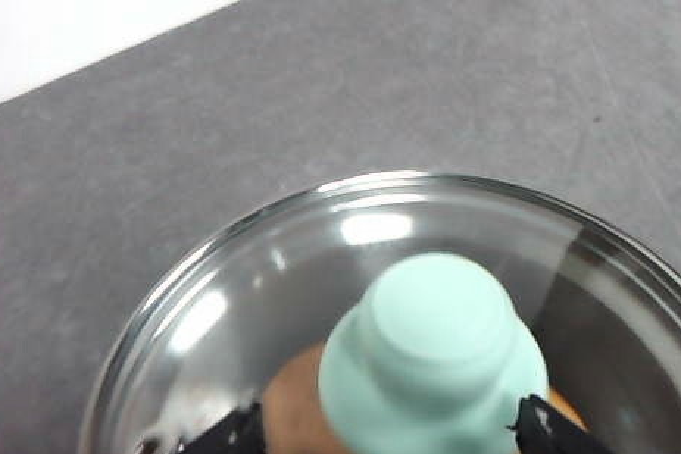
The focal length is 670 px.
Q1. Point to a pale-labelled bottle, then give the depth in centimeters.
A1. No pale-labelled bottle visible.

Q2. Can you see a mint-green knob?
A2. Yes.

